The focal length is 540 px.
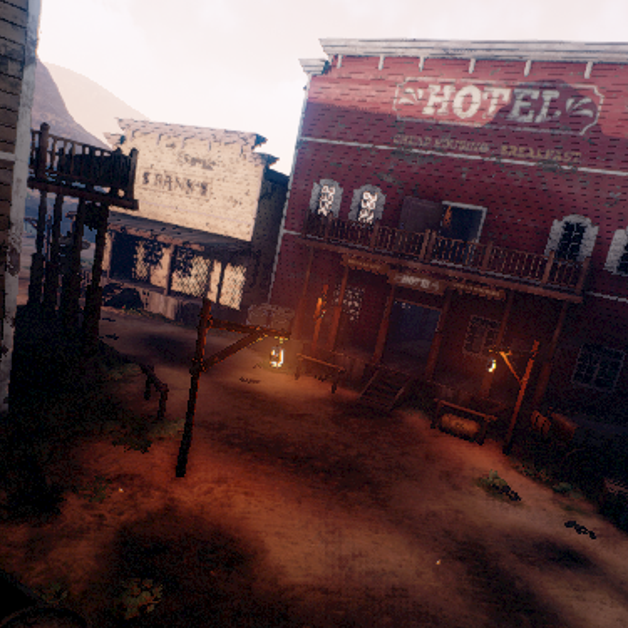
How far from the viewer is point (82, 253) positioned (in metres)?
45.5

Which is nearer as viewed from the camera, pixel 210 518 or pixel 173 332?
pixel 210 518

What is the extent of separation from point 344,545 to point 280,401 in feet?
24.9

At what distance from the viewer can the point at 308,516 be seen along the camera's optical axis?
9.34m

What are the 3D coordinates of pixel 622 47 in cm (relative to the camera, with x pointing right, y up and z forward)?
(994, 849, 1787)

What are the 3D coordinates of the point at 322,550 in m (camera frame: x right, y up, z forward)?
(0.14, -3.84, 8.35)

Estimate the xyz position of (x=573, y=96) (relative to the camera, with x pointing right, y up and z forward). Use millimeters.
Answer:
(8881, 7351, 18847)

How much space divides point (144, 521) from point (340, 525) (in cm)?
335

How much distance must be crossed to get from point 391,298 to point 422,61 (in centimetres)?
946

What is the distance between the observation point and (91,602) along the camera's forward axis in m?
6.30

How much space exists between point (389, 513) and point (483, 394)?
8618 mm

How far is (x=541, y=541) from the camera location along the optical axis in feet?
33.2

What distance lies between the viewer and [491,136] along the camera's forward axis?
20.2 m

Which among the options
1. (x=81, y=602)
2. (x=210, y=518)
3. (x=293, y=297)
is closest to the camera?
(x=81, y=602)

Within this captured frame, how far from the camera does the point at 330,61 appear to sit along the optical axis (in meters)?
23.5

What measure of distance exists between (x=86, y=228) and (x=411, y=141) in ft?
148

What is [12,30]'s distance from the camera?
300 inches

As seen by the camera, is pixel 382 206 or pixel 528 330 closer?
pixel 528 330

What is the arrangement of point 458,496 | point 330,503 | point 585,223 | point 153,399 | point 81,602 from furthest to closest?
point 585,223
point 153,399
point 458,496
point 330,503
point 81,602

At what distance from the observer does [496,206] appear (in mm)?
20081

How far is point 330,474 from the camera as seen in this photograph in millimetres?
11375

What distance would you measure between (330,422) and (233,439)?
11.4 ft

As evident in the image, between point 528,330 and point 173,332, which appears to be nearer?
point 528,330
